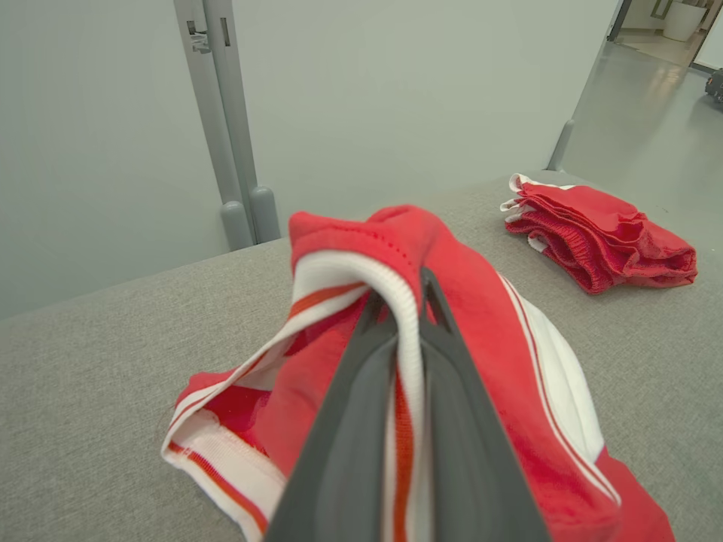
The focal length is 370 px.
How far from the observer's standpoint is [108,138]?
475mm

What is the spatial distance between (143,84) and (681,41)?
433.5 cm

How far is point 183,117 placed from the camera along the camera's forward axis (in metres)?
0.502

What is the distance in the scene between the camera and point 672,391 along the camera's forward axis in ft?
0.811

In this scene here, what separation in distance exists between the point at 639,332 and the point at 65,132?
2.107 feet

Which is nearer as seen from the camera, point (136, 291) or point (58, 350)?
point (58, 350)

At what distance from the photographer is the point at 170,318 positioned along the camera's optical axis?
0.284 meters

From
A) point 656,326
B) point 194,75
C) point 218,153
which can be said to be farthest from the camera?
point 218,153

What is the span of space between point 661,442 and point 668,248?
17.0cm

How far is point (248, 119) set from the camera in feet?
1.840

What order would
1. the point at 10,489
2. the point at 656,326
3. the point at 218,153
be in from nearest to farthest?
the point at 10,489, the point at 656,326, the point at 218,153

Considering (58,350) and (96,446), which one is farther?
(58,350)

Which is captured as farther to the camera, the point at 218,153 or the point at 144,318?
the point at 218,153

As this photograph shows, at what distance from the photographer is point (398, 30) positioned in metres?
0.585

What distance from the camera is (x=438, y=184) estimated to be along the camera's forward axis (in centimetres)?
88.1

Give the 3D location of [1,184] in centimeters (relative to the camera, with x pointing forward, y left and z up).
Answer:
(44.9, 42.6, 10.2)

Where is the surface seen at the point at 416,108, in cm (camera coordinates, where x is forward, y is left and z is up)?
(70.5, -10.9, 32.1)

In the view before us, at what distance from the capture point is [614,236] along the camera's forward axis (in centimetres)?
28.5

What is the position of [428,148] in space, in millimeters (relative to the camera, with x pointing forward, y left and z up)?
(790, -147, 271)

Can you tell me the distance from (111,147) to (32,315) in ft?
0.918

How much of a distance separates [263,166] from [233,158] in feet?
0.176

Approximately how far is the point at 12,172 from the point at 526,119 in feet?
3.270

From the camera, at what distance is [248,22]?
47.9cm
